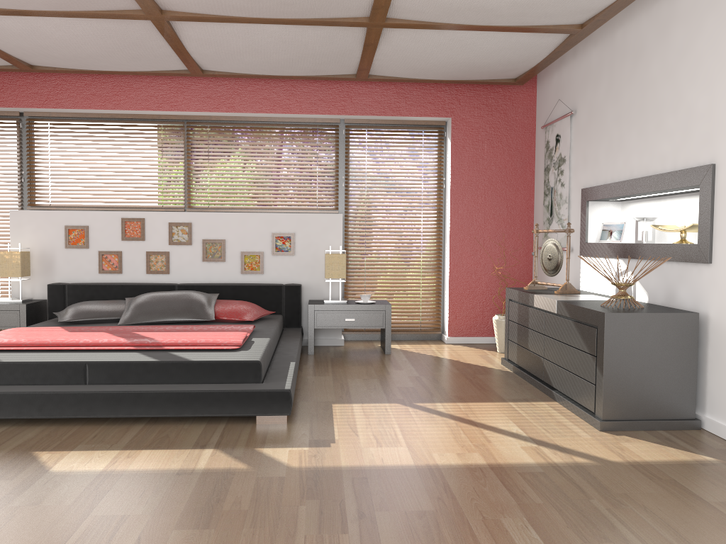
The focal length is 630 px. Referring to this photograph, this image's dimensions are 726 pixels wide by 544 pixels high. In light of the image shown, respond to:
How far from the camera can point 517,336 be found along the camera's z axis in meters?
4.59

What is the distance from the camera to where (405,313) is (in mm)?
6106

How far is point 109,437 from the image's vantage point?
9.99 ft

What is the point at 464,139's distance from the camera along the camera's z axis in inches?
229

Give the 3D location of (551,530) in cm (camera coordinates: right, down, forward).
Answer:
(63, 87, 210)

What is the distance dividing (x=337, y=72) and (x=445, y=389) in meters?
2.84

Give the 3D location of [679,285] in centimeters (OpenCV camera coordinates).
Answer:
(177, 7, 352)

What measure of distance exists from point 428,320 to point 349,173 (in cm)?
162

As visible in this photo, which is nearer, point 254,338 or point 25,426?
point 25,426

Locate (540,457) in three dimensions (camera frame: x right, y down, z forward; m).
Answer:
(0.80, 0.83, 2.82)

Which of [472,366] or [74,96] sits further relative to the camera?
[74,96]

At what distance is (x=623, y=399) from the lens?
3.23 metres

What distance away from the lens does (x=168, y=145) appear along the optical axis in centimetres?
581

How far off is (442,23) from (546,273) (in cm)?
189

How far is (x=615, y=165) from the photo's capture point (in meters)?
4.28

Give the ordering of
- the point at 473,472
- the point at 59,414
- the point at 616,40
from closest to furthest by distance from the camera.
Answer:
the point at 473,472 → the point at 59,414 → the point at 616,40

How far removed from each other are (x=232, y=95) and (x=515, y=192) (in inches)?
108

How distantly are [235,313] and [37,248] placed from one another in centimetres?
202

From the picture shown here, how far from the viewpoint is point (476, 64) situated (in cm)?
482

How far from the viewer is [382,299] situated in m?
6.04

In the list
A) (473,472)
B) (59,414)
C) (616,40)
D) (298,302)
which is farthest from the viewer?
(298,302)

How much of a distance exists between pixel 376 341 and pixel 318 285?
0.81 meters

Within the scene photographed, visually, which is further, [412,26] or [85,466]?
[412,26]
